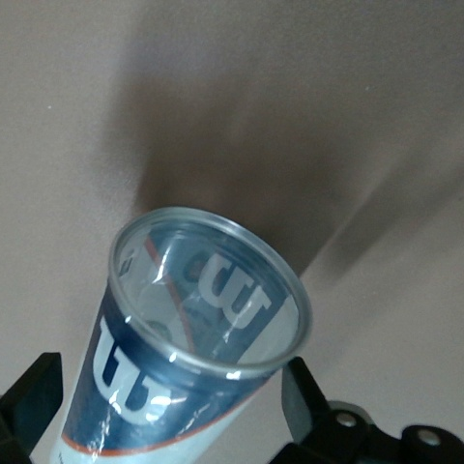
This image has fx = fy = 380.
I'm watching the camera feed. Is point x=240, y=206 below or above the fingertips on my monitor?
above
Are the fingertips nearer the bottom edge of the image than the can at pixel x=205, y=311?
yes
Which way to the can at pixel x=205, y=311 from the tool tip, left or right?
right
